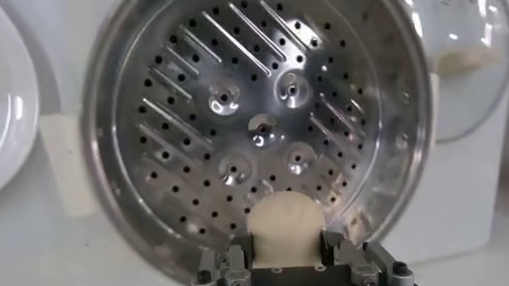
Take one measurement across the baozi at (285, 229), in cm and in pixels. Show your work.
Actual size ≈ 5.5 cm
Edges: (250, 231), (323, 227)
Size in the image = √((323 - 250)² + (231 - 227)²) = 73 px
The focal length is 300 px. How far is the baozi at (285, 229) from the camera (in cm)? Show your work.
Distance from the camera = focal length · actual size / size in the image = 300 · 5.5 / 73 = 22.6 cm
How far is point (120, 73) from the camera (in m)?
0.26
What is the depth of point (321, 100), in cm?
32.5
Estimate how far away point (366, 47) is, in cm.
31.0
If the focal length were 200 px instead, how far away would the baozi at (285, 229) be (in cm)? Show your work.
Distance from the camera = focal length · actual size / size in the image = 200 · 5.5 / 73 = 15.1 cm
